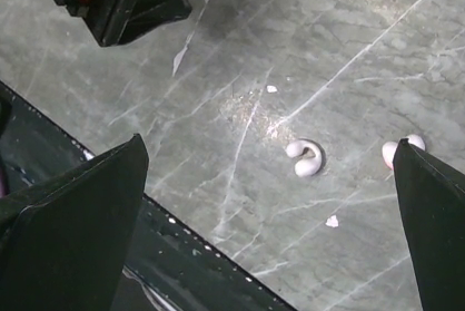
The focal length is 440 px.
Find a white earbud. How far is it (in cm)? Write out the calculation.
Location: (309, 166)
Edge pixels: (299, 140), (314, 174)
Size in the image = sqrt((314 - 299)^2 + (174 - 140)^2) = 37 px
Physical size: about 2.7 cm
Depth = focal length * physical size / size in the image = 440 * 2.7 / 37 = 32.1 cm
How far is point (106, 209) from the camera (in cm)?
11.7
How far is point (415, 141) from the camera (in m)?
0.29
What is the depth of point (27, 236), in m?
0.08
